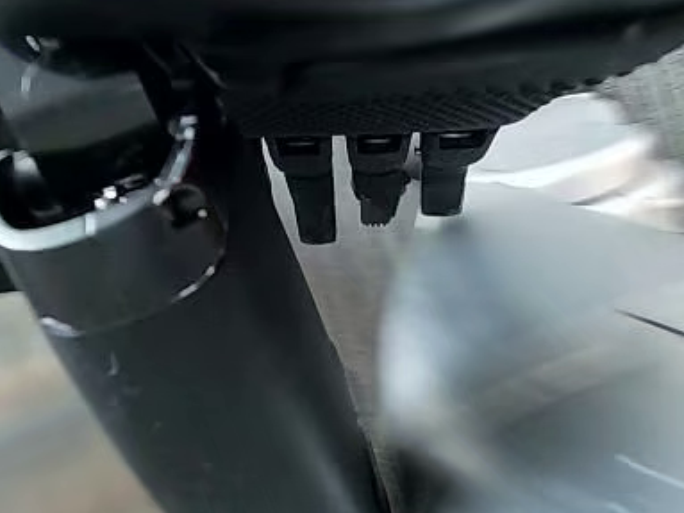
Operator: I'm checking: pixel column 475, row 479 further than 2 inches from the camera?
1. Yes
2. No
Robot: 1. Yes
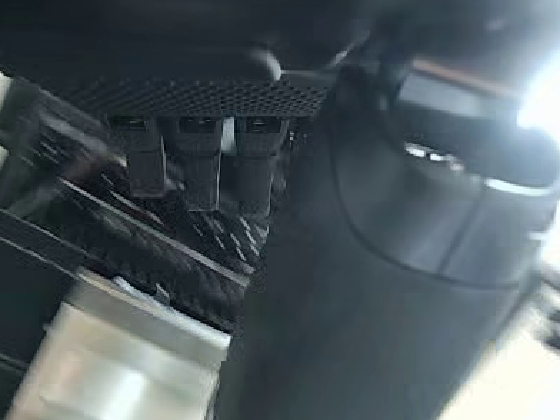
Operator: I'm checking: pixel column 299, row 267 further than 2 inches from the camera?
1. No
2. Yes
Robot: 2. Yes
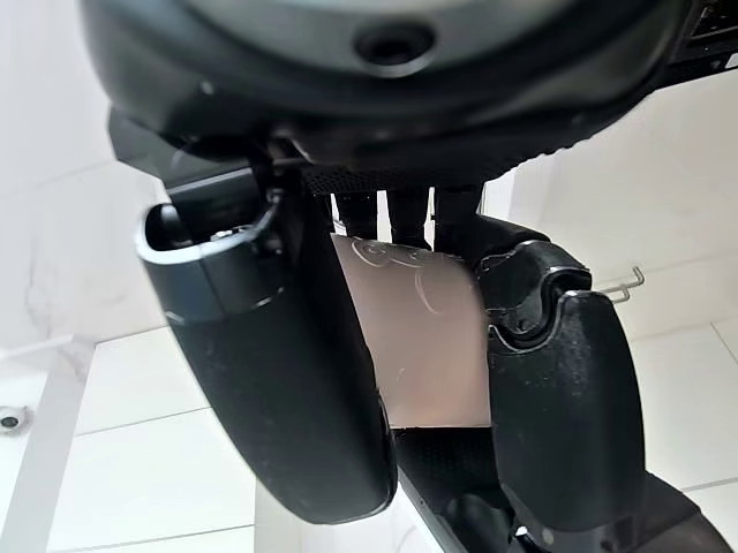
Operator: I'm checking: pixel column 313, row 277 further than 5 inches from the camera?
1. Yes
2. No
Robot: 2. No
